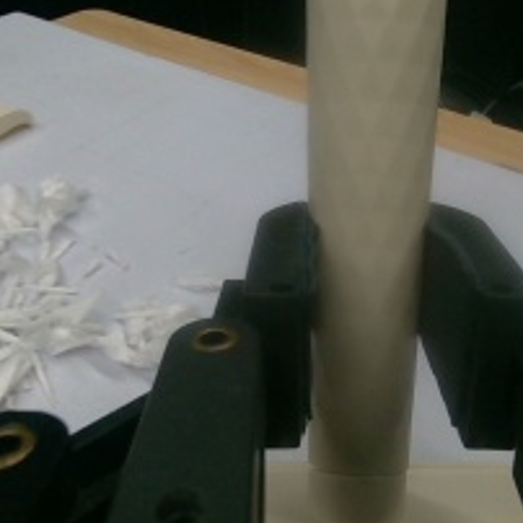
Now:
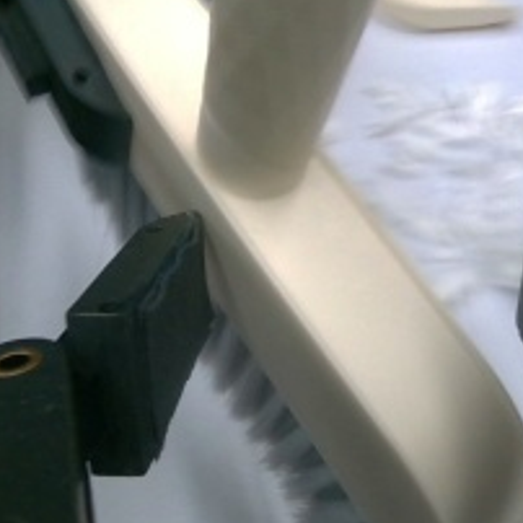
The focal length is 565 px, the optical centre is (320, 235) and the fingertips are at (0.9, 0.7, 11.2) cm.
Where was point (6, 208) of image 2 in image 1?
out of view
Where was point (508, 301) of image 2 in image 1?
[78, 360]
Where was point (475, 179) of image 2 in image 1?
[15, 273]
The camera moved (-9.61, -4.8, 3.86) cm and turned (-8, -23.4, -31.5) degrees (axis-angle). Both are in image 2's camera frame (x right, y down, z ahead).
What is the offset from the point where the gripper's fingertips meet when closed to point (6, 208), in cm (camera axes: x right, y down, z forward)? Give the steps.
Same point in image 1: out of view, so can't triangulate
Depth ≈ 26.0 cm
Right of the camera ≈ -14.6 cm
Down from the camera ≈ -1.2 cm
From the fingertips = (right, down, depth) − fingertips = (-14.6, -1.2, 26.0) − (0.9, 0.7, 11.2) = (-15.5, -1.9, 14.8) cm
Between the fingers? no
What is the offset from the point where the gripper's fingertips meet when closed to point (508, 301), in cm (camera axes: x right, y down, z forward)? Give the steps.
Same point in image 1: (78, 360)
Lens distortion: small
Without the rotation = (78, 360) rotated by (8, 23.4, 31.5) degrees = (307, 203)
Shift in x = 307 − 508 = -201 px
Pixels from centre = 307 − 320 = -13 px
Depth = (focal length × move right − pixels from centre × move ahead) ÷ shift = (565 × (-9.61) − (-13) × 3.86) ÷ (-201) = (-5429.65 − (-50.18)) ÷ (-201) = -5379.47 ÷ (-201) = 26.8 cm
Right of the camera = (x − centre x) × depth ÷ focal length = (508 − 320) × 26.8 ÷ 565 = 8.9 cm
Down from the camera = (y − centre y) × depth ÷ focal length = (301 − 235) × 26.8 ÷ 565 = 3.1 cm
From the fingertips = (right, down, depth) − fingertips = (8.9, 3.1, 26.8) − (0.9, 0.7, 11.2) = (8.0, 2.4, 15.6) cm
Between the fingers? no
